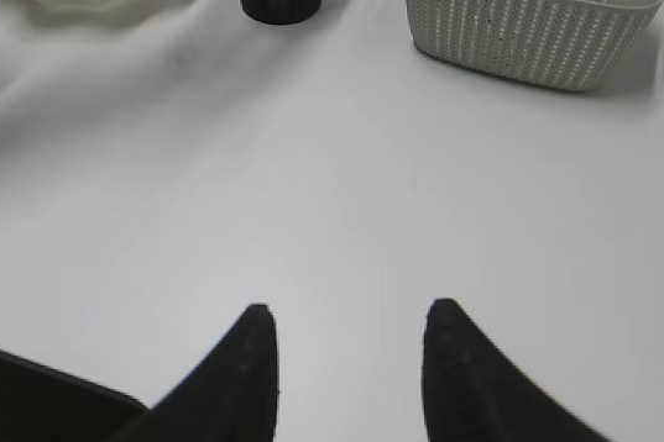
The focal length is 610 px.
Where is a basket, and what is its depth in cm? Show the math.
Location: (537, 17)
Edge pixels: (408, 20), (651, 20)
Size in the image = 651 - 408 = 243 px
Real size ≈ 18.3 cm
Distance from the camera = focal length * real size / size in the image = 610 * 18.3 / 243 = 45.9 cm
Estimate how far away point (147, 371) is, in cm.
34.4
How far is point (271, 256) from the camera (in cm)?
39.2
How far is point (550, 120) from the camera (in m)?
0.48
